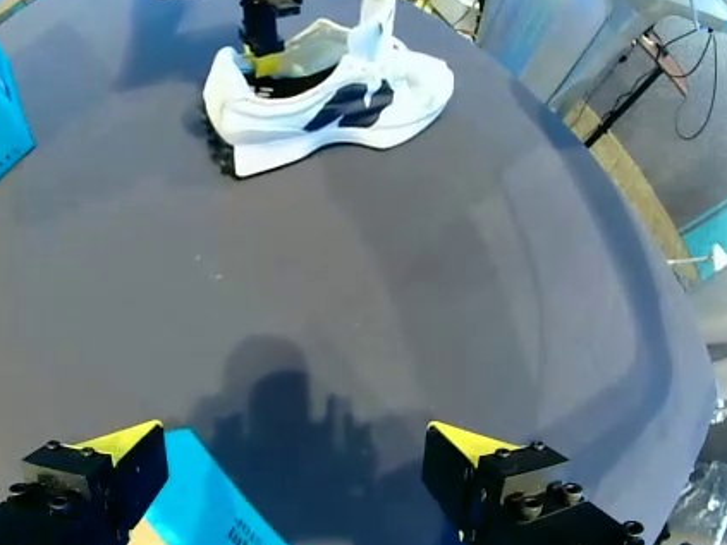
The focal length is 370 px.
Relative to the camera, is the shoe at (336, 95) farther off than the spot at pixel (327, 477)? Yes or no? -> yes
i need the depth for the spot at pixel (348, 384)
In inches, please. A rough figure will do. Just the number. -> 12
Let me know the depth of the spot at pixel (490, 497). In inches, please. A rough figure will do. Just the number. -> 3
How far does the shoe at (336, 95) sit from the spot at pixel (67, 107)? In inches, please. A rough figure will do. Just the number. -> 15
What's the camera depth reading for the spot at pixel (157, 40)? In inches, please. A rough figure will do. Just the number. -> 16
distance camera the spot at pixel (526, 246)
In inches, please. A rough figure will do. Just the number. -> 15
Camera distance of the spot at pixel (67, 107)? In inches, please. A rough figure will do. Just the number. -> 13
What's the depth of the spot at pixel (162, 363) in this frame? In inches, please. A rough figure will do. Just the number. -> 11
